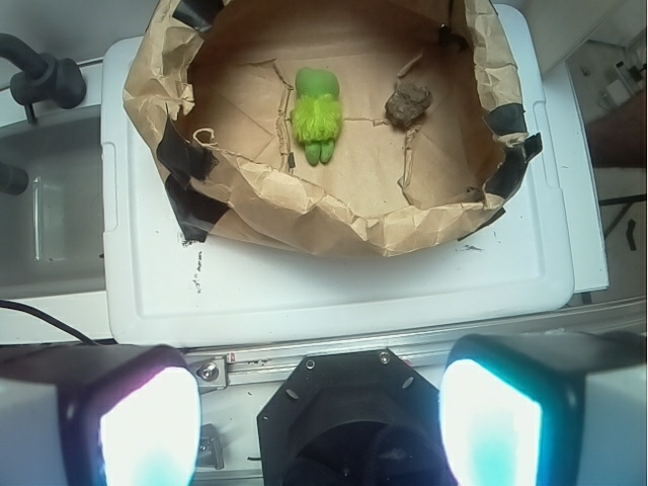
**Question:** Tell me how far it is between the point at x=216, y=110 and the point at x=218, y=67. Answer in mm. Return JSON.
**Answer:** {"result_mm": 42}

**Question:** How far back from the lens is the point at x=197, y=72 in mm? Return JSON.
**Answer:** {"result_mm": 293}

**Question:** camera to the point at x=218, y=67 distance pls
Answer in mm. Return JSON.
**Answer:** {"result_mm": 294}

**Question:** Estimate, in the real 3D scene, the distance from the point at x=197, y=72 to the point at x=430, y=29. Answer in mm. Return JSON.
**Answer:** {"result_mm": 214}

